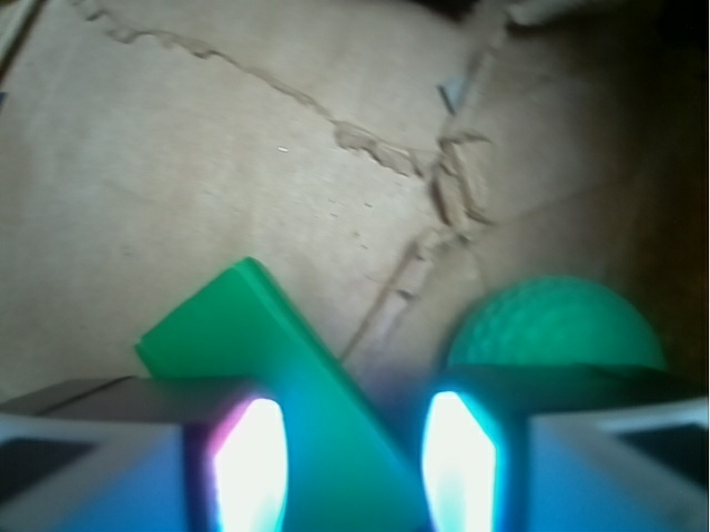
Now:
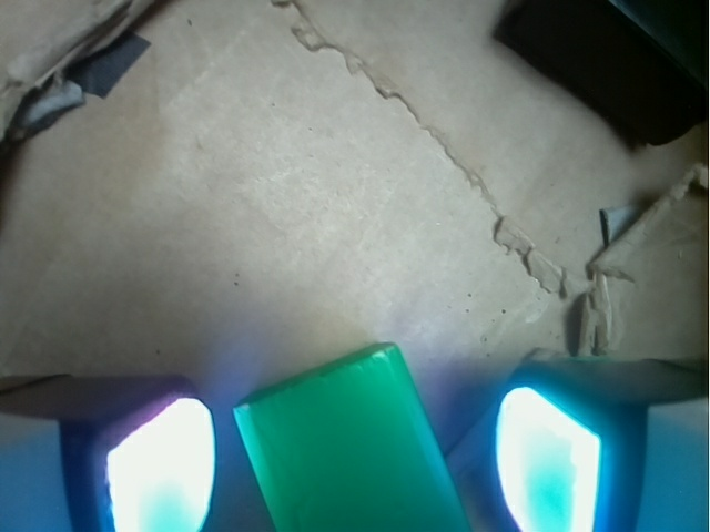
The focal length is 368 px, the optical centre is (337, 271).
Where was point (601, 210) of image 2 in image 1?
[439, 85]
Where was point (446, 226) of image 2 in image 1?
[292, 149]
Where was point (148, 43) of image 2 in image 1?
[5, 94]
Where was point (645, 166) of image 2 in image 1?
[474, 30]
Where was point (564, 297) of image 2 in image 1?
[421, 175]
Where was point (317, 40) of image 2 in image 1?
[129, 32]
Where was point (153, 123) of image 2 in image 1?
[22, 150]
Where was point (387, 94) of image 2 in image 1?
[204, 55]
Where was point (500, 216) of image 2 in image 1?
[338, 124]
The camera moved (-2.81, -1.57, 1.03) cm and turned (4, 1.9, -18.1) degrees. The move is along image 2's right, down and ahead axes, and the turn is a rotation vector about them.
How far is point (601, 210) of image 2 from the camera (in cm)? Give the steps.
Same point in image 1: (439, 85)
Lens distortion: too large to triangulate
Estimated depth ≈ 8.3 cm
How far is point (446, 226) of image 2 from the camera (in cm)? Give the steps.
Same point in image 1: (292, 149)
Lens distortion: small
Without the rotation = (292, 149) rotated by (-4, -1.9, 18.1) degrees = (316, 167)
Parallax in x = 316 - 446 = -130 px
Pixels from centre = 316 - 337 = -21 px
Depth = (focal length · move right - pixels from centre · move ahead) / parallax = (368 · (-2.81) - (-21) · 1.03) / (-130) = (-1034.08 - (-21.63)) / (-130) = -1012.45 / (-130) = 7.8 cm
